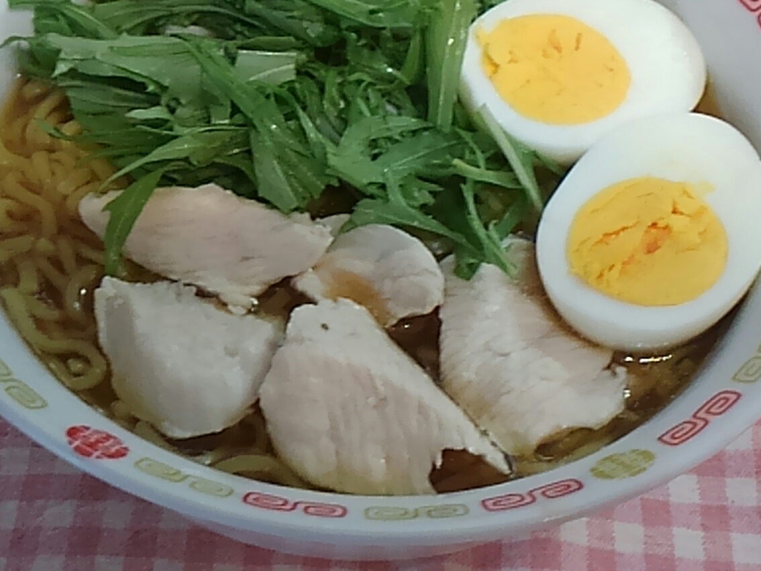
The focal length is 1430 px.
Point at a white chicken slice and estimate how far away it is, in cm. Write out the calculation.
Location: (360, 407)
Edge pixels: (277, 350), (506, 471)
Span in the image = sqrt((506 - 277)^2 + (471 - 350)^2) = 259 px
True span ≈ 4.9 cm
Depth = focal length * true span / span in the image = 1430 * 4.9 / 259 = 27.1 cm
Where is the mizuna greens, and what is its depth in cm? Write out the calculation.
Location: (287, 70)
Edge pixels: (9, 4), (553, 166)
Span in the image = sqrt((553 - 9)^2 + (166 - 4)^2) = 568 px
True span ≈ 12.4 cm
Depth = focal length * true span / span in the image = 1430 * 12.4 / 568 = 31.2 cm
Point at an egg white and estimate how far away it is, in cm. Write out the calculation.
Location: (678, 163)
Edge pixels: (577, 328), (739, 132)
Span in the image = sqrt((739 - 577)^2 + (328 - 132)^2) = 254 px
True span ≈ 5.2 cm
Depth = focal length * true span / span in the image = 1430 * 5.2 / 254 = 29.3 cm
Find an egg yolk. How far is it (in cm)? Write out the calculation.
Location: (648, 243)
Edge pixels: (567, 236), (727, 249)
Span in the image = sqrt((727 - 567)^2 + (249 - 236)^2) = 161 px
True span ≈ 3.2 cm
Depth = focal length * true span / span in the image = 1430 * 3.2 / 161 = 28.4 cm
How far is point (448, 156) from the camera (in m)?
0.30
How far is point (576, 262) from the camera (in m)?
0.29
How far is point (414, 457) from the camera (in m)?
0.27
